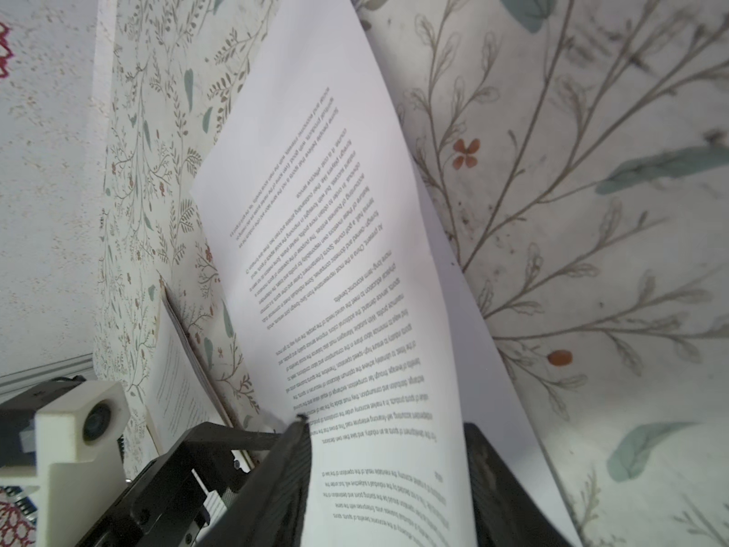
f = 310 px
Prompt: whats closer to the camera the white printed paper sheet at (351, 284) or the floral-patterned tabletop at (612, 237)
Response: Should be the floral-patterned tabletop.

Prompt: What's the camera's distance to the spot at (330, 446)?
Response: Roughly 20.7 cm from the viewpoint.

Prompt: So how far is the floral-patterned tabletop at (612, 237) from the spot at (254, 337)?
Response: Close to 23.7 cm.

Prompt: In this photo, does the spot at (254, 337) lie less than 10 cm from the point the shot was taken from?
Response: no

